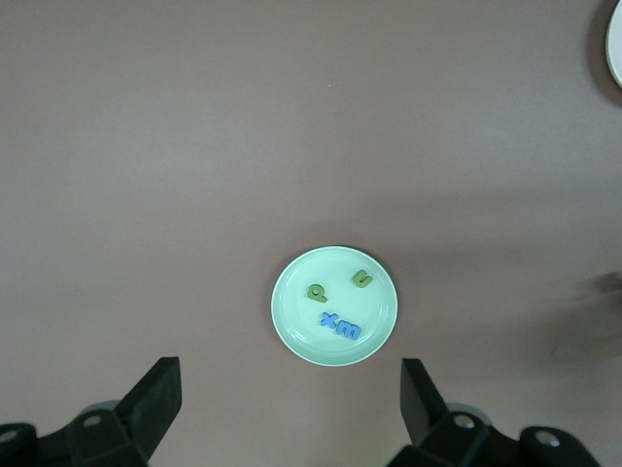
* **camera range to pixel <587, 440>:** 65.7 centimeters
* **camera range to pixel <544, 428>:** 10.0 centimeters
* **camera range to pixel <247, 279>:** 61.8 centimeters
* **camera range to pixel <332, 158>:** 58.2 centimeters
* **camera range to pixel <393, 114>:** 56.9 centimeters
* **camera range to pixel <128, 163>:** 58.8 centimeters
